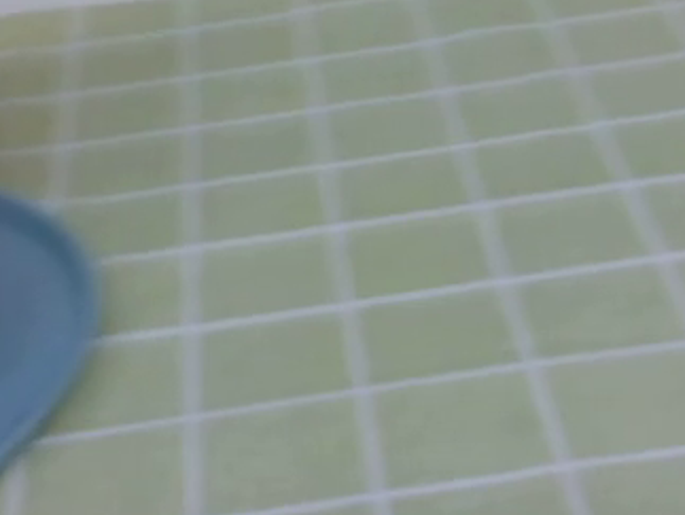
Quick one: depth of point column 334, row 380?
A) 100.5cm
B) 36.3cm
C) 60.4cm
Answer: B)
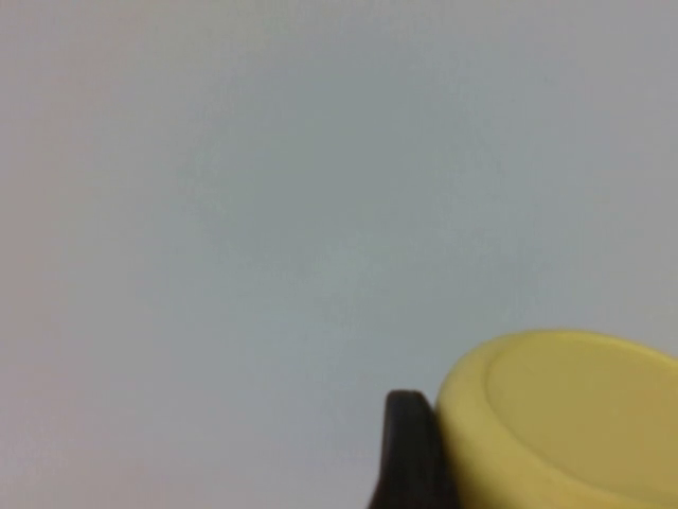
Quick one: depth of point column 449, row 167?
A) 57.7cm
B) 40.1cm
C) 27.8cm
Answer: C)
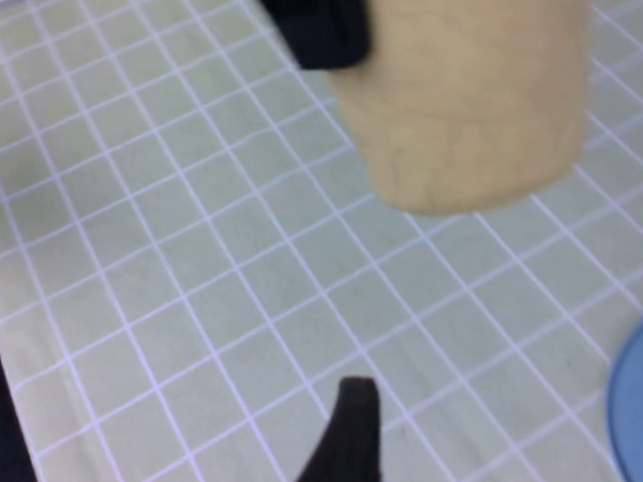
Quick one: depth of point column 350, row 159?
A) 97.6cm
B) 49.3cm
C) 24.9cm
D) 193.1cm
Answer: B)
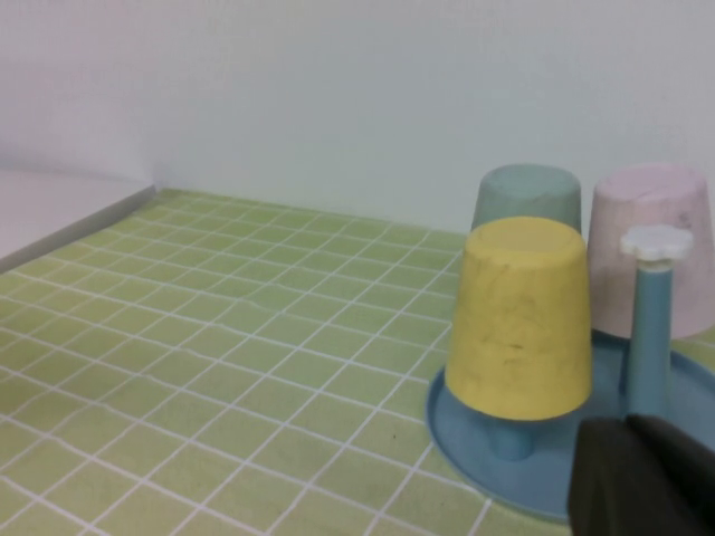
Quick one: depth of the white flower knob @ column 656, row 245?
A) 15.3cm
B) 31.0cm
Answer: B)
